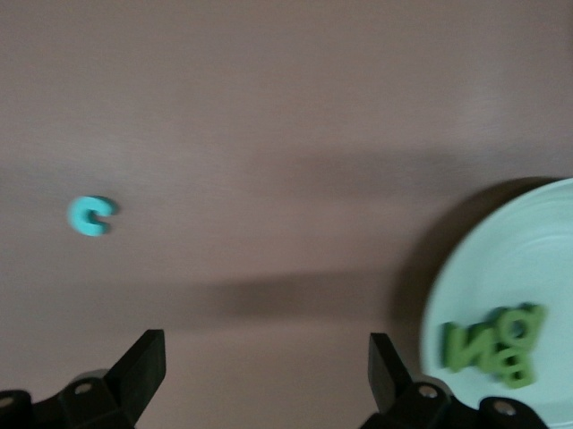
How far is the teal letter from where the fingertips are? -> 14.4 cm
